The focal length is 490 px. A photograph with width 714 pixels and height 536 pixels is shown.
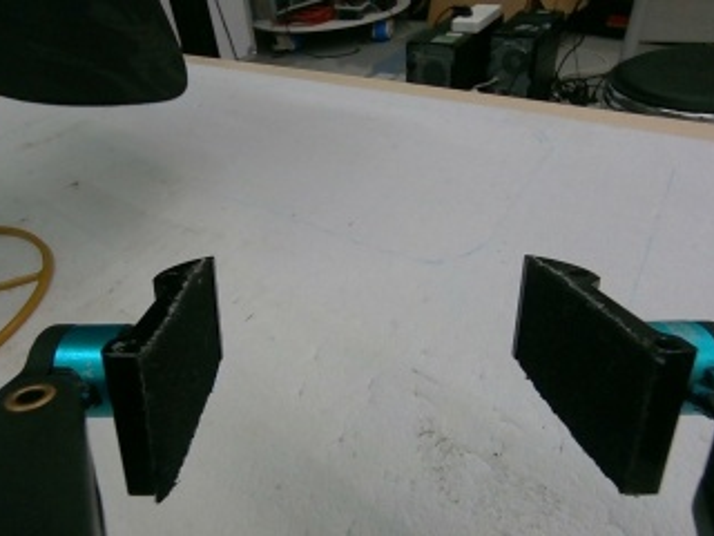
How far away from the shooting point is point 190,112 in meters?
0.448

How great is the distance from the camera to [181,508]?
159 mm

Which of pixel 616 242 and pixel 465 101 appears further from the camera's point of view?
pixel 465 101

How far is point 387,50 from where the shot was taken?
242.3 cm

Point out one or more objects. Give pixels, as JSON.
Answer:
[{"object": "cap", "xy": [36, 52]}]

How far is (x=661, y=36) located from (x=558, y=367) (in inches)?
67.16

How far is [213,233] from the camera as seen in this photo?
28.7cm

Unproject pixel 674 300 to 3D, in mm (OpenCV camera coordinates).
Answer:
(136, 14, 219)

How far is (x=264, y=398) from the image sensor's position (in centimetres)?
19.2

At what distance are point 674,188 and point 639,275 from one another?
8.5 cm

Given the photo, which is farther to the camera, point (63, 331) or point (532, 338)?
point (532, 338)

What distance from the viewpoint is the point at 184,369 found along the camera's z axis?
83 mm

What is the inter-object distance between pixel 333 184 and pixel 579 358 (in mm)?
248

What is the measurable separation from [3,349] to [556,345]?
9.71 inches

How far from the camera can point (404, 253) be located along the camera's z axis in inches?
10.16

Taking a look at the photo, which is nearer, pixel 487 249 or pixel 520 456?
pixel 520 456

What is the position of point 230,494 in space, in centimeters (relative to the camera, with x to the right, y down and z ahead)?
(-4.3, 7.7, 16.2)

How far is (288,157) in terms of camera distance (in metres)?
0.355
